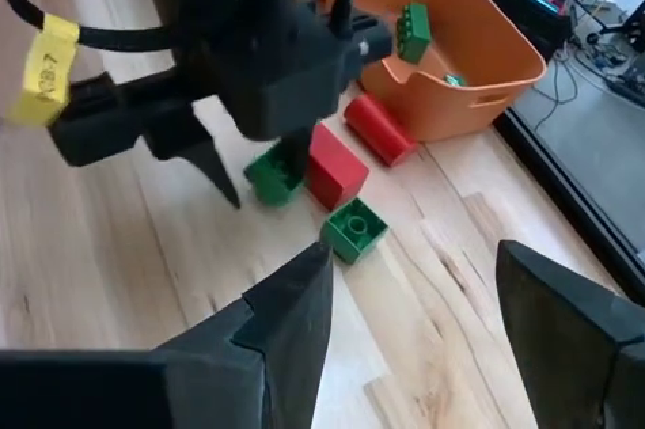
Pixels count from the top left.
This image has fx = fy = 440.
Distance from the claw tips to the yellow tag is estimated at six inches.
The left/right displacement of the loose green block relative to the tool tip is one inch to the left.
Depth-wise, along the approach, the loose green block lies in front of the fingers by seven inches.
